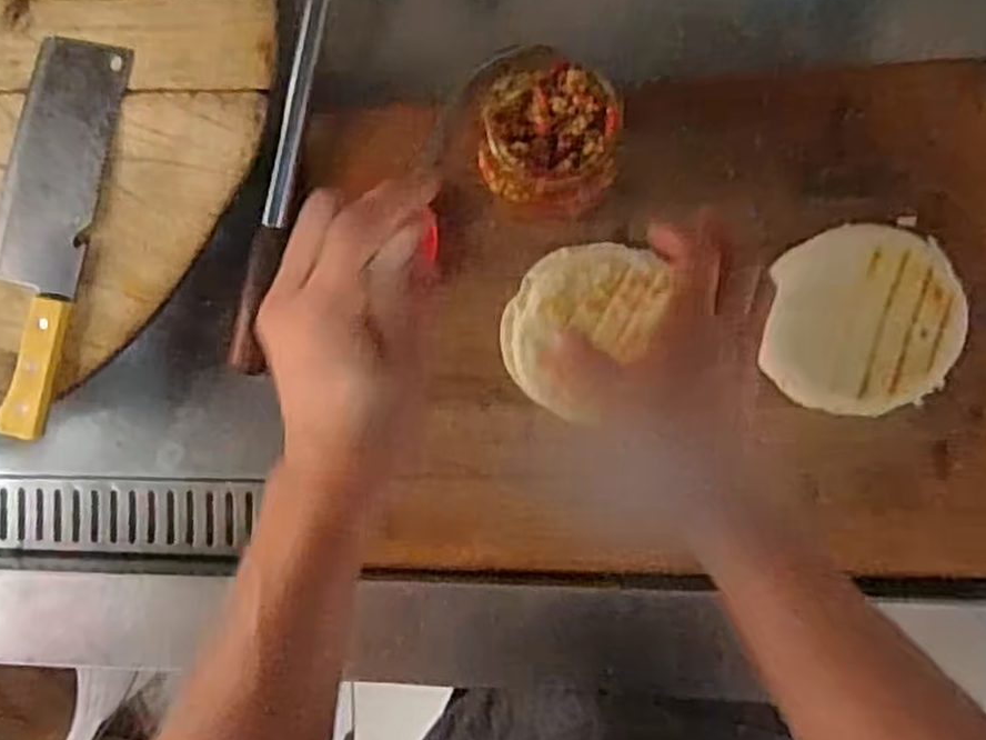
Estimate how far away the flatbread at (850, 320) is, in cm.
50.9
